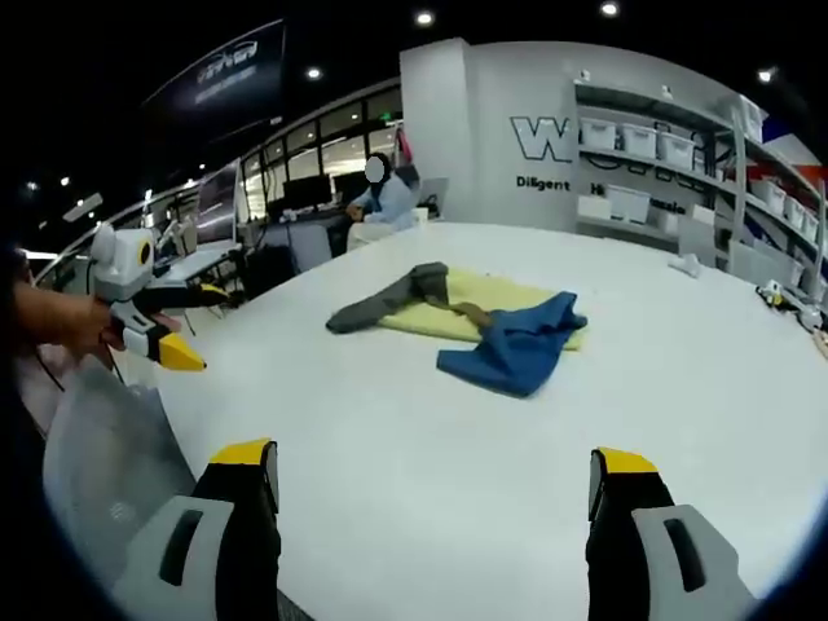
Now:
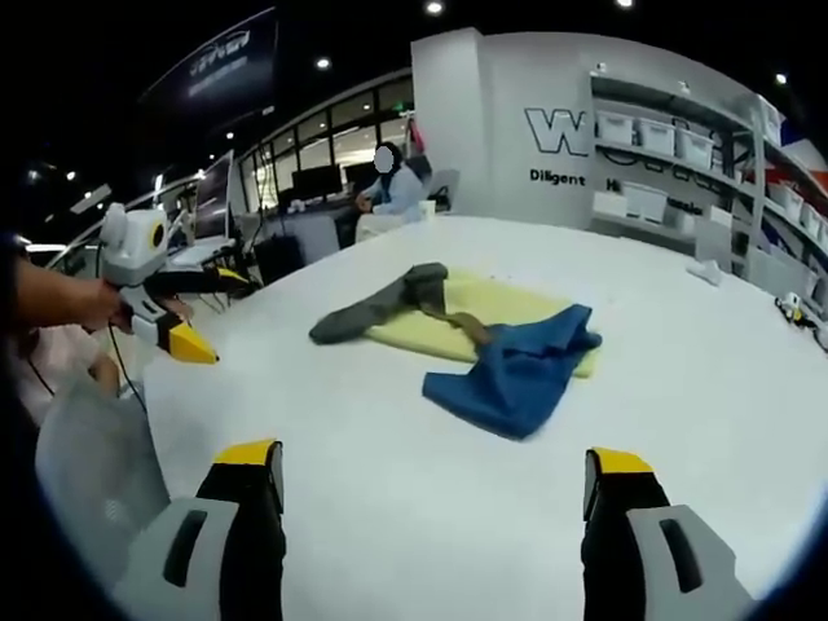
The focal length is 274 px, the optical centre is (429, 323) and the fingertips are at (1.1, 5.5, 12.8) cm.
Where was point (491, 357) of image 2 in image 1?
[494, 336]
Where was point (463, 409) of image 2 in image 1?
[473, 376]
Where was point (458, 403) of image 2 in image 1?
[468, 372]
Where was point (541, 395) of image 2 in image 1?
[538, 363]
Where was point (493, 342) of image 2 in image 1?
[494, 324]
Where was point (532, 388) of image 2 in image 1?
[530, 358]
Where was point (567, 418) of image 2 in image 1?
[561, 382]
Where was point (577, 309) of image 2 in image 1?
[564, 295]
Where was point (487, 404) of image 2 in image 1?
[493, 371]
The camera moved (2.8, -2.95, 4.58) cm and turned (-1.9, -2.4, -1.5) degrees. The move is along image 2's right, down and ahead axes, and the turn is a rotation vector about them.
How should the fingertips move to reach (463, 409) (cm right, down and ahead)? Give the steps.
In image 1: (473, 376)
Lens distortion: small
Corrected for the turn = (473, 376) rotated by (1.9, 2.4, 1.5) degrees = (483, 368)
Parallax in y = 368 - 409 = -41 px
Pixels from centre = 368 - 323 = 45 px
Depth = (focal length × move down - pixels from centre × move ahead) / parallax = (274 × (-2.95) - 45 × 4.58) / (-41) = (-808.3 - 206.1) / (-41) = -1014.4 / (-41) = 24.7 cm
Right of the camera ≈ 3.2 cm
Down from the camera ≈ 8.1 cm
From the fingertips = (right, down, depth) - fingertips = (3.2, 8.1, 24.7) - (1.1, 5.5, 12.8) = (2.1, 2.6, 11.9) cm
Between the fingers? no
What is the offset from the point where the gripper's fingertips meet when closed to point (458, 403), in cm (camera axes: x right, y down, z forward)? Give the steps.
In image 1: (468, 372)
Lens distortion: small
Corrected for the turn = (468, 372) rotated by (1.9, 2.4, 1.5) degrees = (478, 364)
Parallax in y = 364 - 403 = -39 px
Pixels from centre = 364 - 323 = 41 px
Depth = (focal length × move down - pixels from centre × move ahead) / parallax = (274 × (-2.95) - 41 × 4.58) / (-39) = (-808.3 - 187.78) / (-39) = -996.08 / (-39) = 25.5 cm
Right of the camera ≈ 2.8 cm
Down from the camera ≈ 7.7 cm
From the fingertips = (right, down, depth) - fingertips = (2.8, 7.7, 25.5) - (1.1, 5.5, 12.8) = (1.7, 2.2, 12.7) cm
Between the fingers? no
